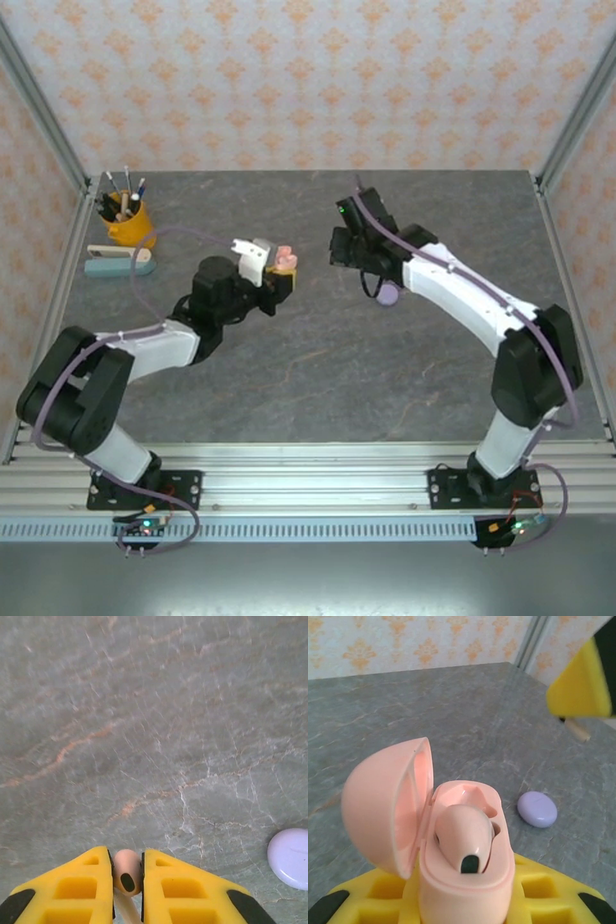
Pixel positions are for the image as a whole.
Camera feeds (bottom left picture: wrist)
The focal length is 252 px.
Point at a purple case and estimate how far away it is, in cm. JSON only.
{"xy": [301, 858], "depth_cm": 20.3}
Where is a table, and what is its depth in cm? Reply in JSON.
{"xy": [115, 712], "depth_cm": 31.2}
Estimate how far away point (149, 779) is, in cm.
27.9
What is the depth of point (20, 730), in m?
0.351
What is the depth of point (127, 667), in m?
0.322
